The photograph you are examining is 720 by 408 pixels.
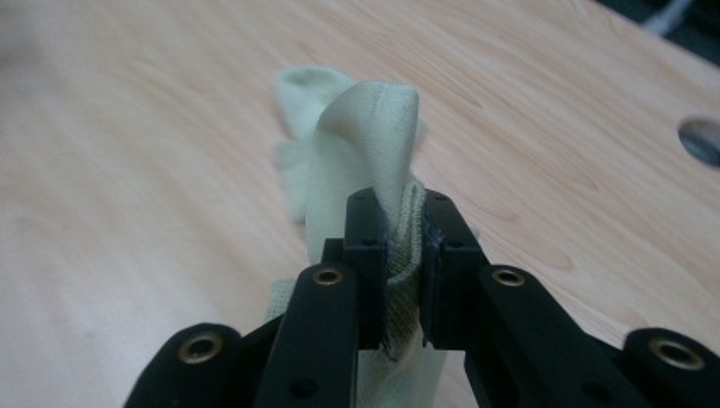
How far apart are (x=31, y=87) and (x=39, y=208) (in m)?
0.106

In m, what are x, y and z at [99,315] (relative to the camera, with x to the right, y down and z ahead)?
(-0.138, 0.060, 0.195)

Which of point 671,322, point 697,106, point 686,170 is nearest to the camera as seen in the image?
point 671,322

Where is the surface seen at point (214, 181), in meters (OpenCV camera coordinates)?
(-0.093, -0.014, 0.237)

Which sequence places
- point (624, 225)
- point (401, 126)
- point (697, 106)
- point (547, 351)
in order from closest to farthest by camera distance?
1. point (547, 351)
2. point (401, 126)
3. point (624, 225)
4. point (697, 106)

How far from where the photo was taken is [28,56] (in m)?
0.278

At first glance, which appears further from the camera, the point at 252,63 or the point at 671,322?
the point at 252,63

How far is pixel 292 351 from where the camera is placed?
0.055 metres

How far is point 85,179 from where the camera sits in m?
0.232

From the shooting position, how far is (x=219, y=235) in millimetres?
221

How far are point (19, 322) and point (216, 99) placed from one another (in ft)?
0.571

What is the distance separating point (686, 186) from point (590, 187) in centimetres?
7.4

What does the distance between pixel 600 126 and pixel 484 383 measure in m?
0.284

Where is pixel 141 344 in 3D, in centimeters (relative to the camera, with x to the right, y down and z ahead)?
(-11.2, 7.3, 18.9)

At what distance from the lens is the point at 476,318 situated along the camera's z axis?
0.248 ft

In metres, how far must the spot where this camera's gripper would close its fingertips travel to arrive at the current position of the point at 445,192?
0.141

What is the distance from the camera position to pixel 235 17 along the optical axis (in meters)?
0.313

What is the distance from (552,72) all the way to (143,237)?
12.98 inches

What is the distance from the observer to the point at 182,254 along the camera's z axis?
0.214 m

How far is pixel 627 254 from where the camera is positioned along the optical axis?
232 millimetres

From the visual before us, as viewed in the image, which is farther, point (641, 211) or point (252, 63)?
point (252, 63)

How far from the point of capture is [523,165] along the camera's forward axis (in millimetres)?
259

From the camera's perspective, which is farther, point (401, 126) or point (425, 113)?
point (425, 113)

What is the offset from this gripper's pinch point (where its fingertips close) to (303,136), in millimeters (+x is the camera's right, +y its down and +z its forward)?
(-48, -53, 145)

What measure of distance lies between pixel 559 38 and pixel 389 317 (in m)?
0.344

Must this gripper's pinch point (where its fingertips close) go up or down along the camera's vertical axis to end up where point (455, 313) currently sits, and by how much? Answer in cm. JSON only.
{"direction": "down", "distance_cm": 1.7}

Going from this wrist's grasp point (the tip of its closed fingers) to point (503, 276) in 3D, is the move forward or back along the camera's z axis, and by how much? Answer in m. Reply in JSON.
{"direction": "back", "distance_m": 0.039}
